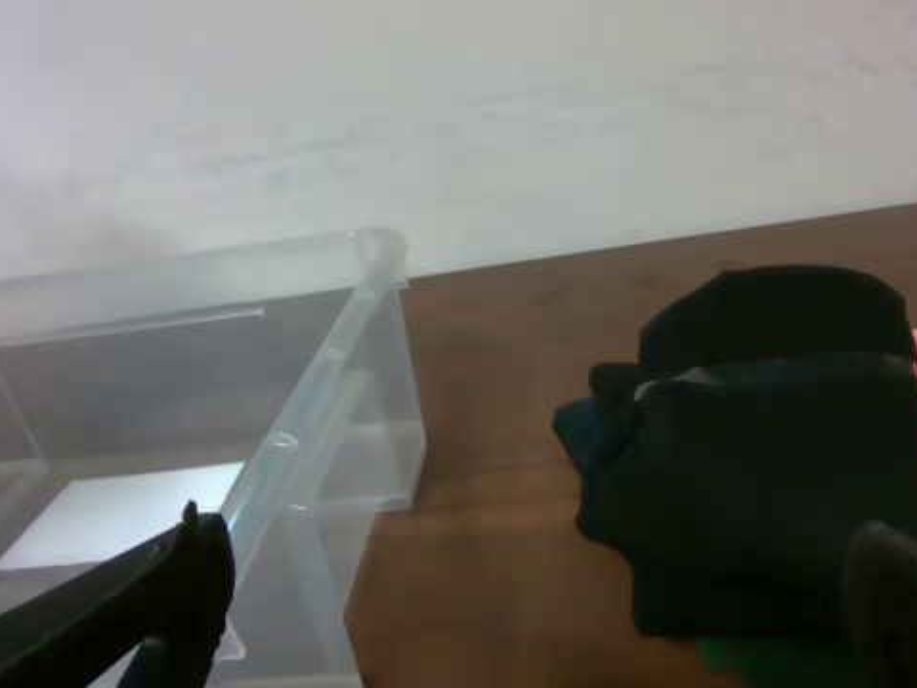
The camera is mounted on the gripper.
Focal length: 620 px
- jaw tips to the folded black cloth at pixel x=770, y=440 forward along the approach axis (centimeters): 11.5
- sideways move to the folded black cloth (centimeters; count left as positive): -8.3
